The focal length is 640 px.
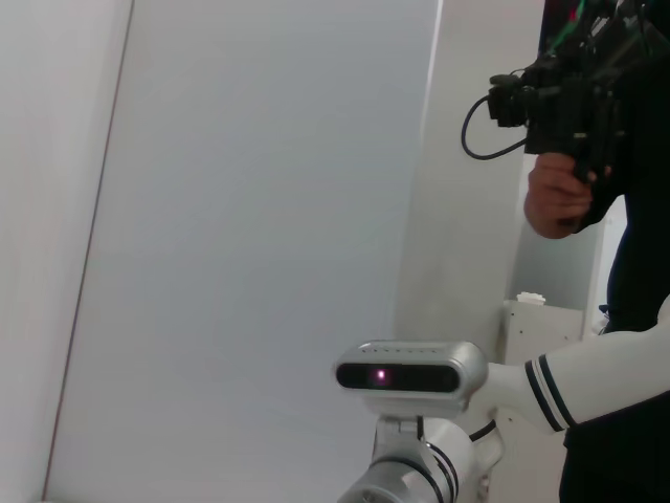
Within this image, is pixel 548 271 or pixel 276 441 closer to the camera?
pixel 276 441

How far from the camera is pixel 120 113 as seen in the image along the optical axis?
80.9 centimetres

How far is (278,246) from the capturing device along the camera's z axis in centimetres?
78.0

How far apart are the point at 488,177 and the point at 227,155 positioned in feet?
4.053

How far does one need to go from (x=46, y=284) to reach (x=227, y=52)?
0.352m

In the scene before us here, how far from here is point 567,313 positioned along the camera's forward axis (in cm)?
173.7

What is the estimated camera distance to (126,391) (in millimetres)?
788

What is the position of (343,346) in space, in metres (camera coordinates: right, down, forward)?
(0.019, 0.112, 0.775)

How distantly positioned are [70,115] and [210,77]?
0.175 meters

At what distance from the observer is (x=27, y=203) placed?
665mm

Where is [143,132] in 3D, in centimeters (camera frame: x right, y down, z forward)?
(-23.1, -15.3, 80.5)

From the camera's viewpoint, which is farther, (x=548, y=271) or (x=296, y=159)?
(x=548, y=271)

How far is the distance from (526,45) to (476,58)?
150 millimetres

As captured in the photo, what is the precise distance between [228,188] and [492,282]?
3.961ft

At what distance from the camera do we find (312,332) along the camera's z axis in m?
0.775

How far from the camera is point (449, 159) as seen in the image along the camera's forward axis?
1868 millimetres

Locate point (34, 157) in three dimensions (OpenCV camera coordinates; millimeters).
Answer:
(-304, -100, 666)

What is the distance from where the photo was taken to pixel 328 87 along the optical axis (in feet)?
2.574

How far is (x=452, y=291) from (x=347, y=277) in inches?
43.50

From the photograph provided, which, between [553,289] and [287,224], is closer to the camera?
[287,224]

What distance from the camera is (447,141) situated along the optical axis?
1875mm
